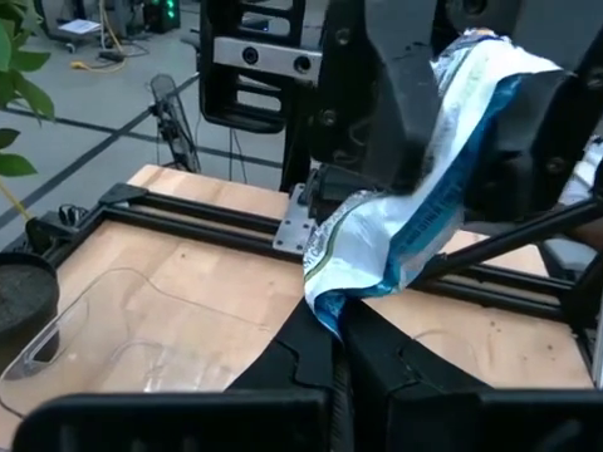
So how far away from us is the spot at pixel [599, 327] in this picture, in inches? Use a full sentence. The spot at pixel [599, 327] is at a depth of 21.3in.
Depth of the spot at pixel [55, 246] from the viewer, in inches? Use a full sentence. The spot at pixel [55, 246] is at a depth of 23.1in.
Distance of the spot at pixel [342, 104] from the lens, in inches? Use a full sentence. The z-distance from the camera to the spot at pixel [342, 104] is 5.6in.
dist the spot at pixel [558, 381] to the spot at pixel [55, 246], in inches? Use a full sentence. Between the spot at pixel [558, 381] and the spot at pixel [55, 246], the distance is 28.0in.
